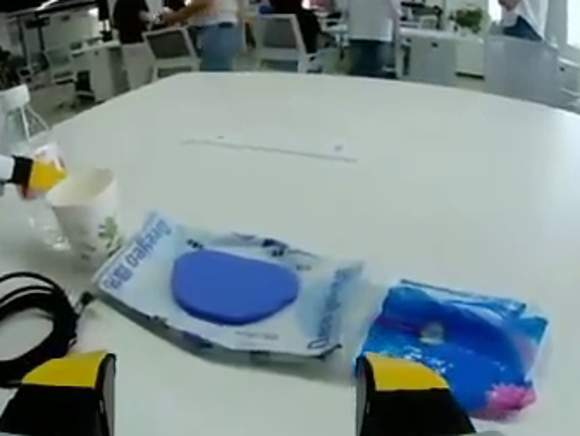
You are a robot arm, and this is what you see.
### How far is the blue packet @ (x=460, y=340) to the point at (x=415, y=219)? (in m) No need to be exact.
Estimated: 0.17 m.

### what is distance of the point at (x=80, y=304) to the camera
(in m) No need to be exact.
About 0.25 m from the camera.

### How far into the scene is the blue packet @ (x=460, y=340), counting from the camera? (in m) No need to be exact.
Depth: 0.23 m.

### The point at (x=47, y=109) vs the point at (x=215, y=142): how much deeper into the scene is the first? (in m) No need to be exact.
The point at (x=47, y=109) is farther by 3.18 m.

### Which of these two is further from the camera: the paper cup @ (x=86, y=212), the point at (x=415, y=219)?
The point at (x=415, y=219), it's more distant.

